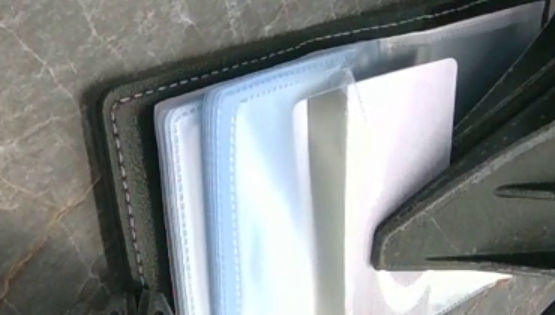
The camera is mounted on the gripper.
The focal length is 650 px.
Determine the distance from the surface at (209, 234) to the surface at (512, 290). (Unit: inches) The surface at (209, 234) and the surface at (512, 290) are 7.0 inches apart.
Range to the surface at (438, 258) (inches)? The surface at (438, 258) has a depth from the camera of 7.5 inches.
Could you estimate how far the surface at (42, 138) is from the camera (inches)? The z-distance from the camera to the surface at (42, 138) is 4.8 inches.
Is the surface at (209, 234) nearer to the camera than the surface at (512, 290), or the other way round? Between the surface at (512, 290) and the surface at (209, 234), the one closer to the camera is the surface at (209, 234).
